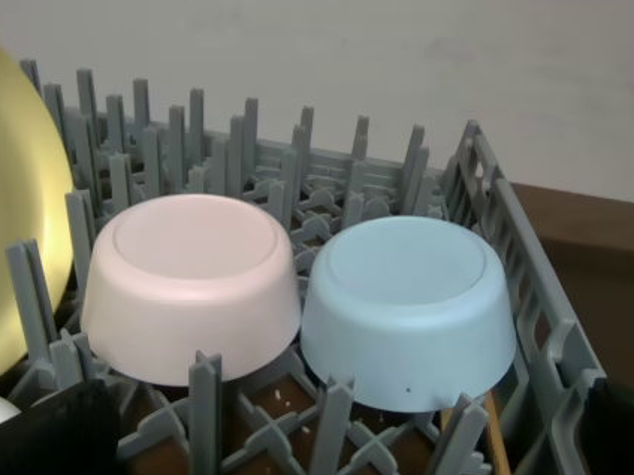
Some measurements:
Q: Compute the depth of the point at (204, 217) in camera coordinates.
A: Around 10.6 inches.
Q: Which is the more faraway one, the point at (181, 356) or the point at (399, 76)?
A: The point at (399, 76) is the farther one.
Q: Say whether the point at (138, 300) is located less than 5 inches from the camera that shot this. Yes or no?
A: no
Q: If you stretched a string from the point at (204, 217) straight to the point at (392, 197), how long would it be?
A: About 10.5 inches, straight-line.
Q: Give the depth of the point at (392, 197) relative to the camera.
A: Somewhere near 19.5 inches.
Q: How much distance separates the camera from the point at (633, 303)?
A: I'd estimate 16.1 inches.
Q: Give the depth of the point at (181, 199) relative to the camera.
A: Around 11.1 inches.
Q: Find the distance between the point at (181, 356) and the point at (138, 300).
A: About 1.3 inches.
